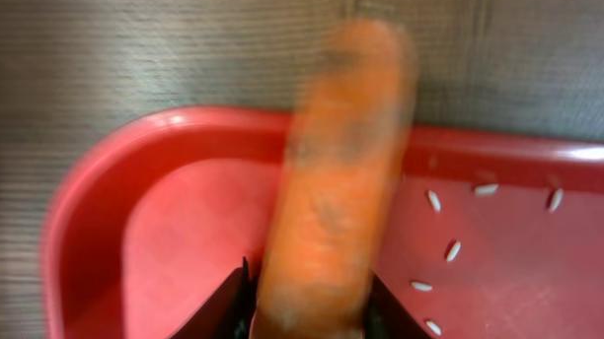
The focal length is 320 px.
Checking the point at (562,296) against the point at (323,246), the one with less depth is the point at (323,246).
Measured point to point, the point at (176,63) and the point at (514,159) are 0.100 meters apart.
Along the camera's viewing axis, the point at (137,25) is 0.089 meters out.
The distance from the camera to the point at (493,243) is 0.100 meters.
